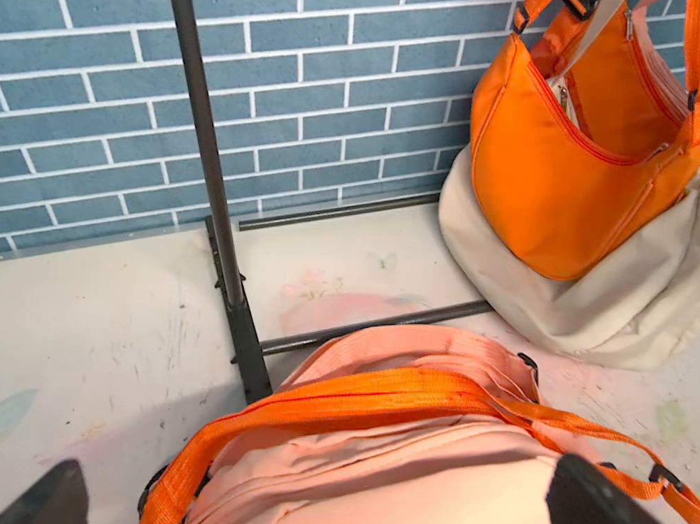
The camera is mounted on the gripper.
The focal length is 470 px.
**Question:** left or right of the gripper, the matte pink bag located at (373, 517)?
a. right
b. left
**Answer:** a

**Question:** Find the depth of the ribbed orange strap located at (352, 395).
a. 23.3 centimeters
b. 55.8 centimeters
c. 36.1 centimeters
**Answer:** c

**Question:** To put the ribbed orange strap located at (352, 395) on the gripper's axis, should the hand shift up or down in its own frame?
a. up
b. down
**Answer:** b

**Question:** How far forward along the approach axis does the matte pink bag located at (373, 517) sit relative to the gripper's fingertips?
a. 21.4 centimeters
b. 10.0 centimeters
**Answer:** b

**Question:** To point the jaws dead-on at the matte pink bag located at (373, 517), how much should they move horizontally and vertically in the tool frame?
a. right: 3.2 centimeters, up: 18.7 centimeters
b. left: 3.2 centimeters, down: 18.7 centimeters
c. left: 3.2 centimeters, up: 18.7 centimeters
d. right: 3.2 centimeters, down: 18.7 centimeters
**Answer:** d

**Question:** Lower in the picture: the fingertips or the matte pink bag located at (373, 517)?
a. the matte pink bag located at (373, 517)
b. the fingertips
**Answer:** a

